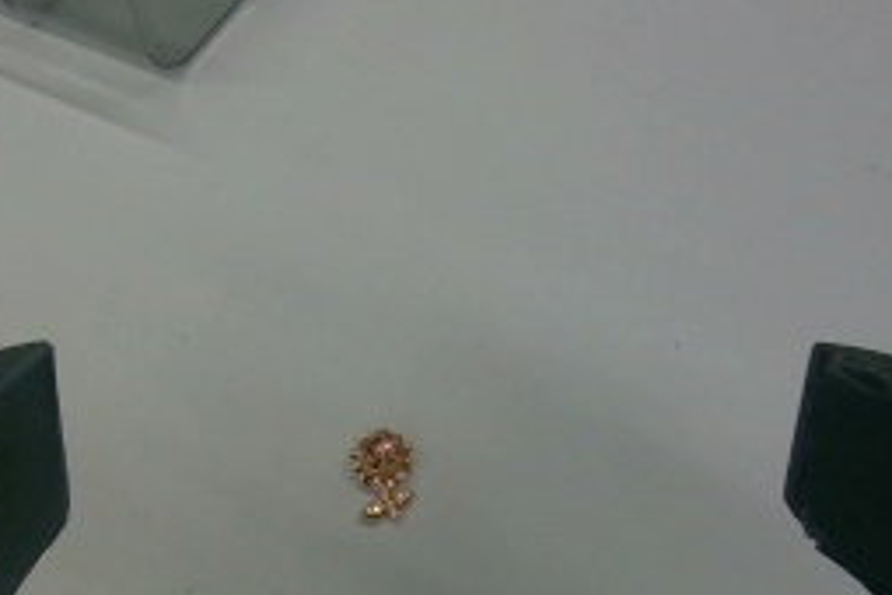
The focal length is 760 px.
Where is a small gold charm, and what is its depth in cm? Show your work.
Position in the image: (383, 477)
Edge pixels: (381, 428), (381, 519)
Size in the image = 519 - 428 = 91 px
Physical size ≈ 2.2 cm
Distance from the camera = focal length · physical size / size in the image = 760 · 2.2 / 91 = 18.4 cm
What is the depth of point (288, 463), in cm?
18.6
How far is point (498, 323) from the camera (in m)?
0.205
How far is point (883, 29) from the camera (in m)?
0.258
